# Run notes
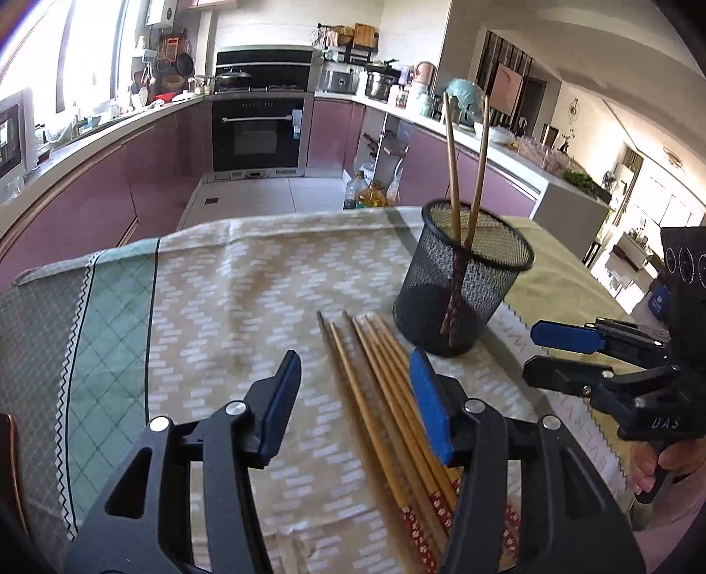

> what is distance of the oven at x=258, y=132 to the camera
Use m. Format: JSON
{"estimate_m": 1.88}
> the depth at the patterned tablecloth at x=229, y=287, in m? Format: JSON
{"estimate_m": 0.22}
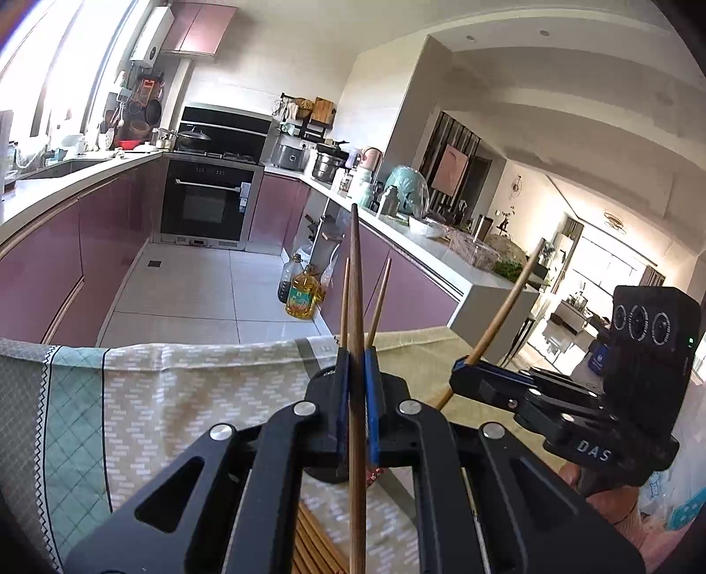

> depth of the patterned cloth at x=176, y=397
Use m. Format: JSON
{"estimate_m": 0.23}
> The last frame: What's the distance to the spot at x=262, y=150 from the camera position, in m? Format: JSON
{"estimate_m": 2.31}
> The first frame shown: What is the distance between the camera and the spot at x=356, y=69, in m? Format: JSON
{"estimate_m": 2.09}
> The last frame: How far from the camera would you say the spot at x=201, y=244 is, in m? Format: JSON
{"estimate_m": 2.12}
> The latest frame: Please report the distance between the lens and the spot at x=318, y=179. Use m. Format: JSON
{"estimate_m": 2.07}
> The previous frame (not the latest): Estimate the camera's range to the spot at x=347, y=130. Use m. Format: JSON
{"estimate_m": 2.10}
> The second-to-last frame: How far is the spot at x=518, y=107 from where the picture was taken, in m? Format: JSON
{"estimate_m": 2.83}
